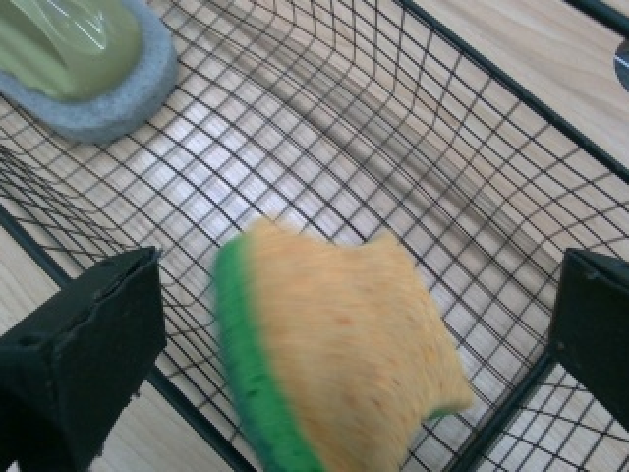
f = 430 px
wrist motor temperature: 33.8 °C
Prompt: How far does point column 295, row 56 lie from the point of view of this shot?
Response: Roughly 0.228 meters.

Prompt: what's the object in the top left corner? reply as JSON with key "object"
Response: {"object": "scrubber with a green handle and grey pad"}

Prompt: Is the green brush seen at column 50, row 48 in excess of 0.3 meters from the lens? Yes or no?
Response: No.

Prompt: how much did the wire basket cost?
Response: Can't tell from the photo.

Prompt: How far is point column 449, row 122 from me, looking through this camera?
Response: Roughly 0.219 meters.

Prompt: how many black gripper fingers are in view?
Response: Two black gripper fingers are in view.

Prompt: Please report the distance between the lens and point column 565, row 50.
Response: Roughly 0.230 meters.

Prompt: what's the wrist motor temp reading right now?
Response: The wrist motor temperature reads 33.8 °C.

